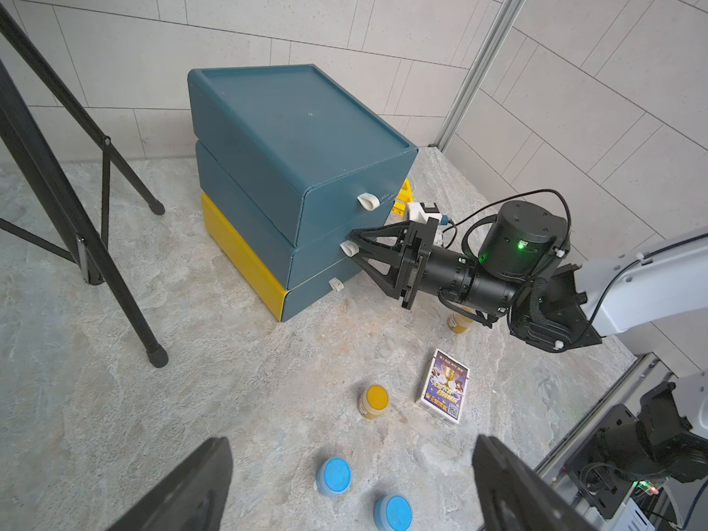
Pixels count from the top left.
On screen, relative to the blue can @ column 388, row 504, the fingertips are higher.
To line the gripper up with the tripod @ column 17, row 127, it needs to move 9 inches left.
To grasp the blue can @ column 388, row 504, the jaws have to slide right.
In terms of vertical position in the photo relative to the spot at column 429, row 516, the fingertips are further up.
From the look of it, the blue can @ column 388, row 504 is 12 inches from the camera.
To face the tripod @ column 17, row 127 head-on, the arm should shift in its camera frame up.
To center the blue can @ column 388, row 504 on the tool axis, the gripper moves 1 inch right and 10 inches down.
